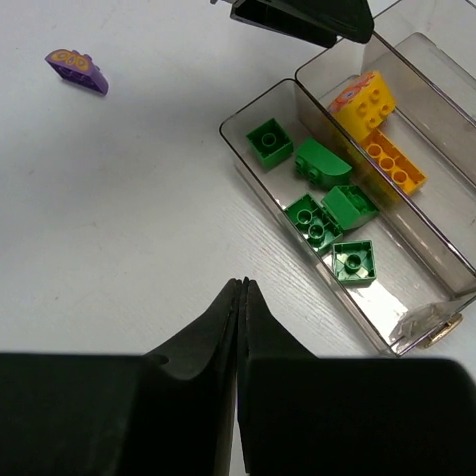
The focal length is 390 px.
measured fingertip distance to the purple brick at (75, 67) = 37 centimetres
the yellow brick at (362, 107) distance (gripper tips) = 24 centimetres
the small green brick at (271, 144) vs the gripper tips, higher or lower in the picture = higher
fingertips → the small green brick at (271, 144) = 23 centimetres
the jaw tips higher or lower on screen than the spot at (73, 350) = higher
